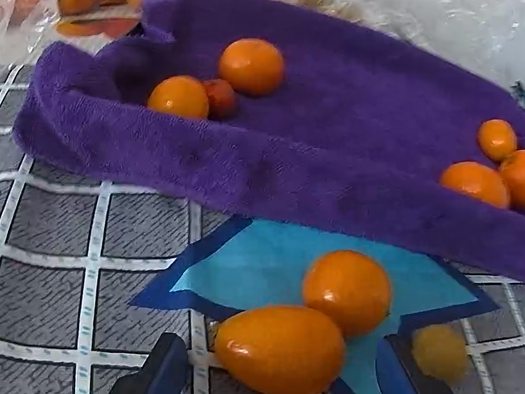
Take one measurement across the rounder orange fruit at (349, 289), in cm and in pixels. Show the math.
Actual span ≈ 3.4 cm
Opposite edges: (314, 262), (385, 318)
Apparent span = √((385 − 314)² + (318 − 262)²) = 90 px
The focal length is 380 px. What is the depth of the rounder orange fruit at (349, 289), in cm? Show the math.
Depth = focal length × actual span ÷ apparent span = 380 × 3.4 ÷ 90 = 14.4 cm
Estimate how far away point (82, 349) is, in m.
0.112
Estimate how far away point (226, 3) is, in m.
0.261
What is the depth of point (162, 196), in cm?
16.1
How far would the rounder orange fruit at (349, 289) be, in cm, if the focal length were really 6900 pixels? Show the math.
Depth = focal length × actual span ÷ apparent span = 6900 × 3.4 ÷ 90 = 260.7 cm
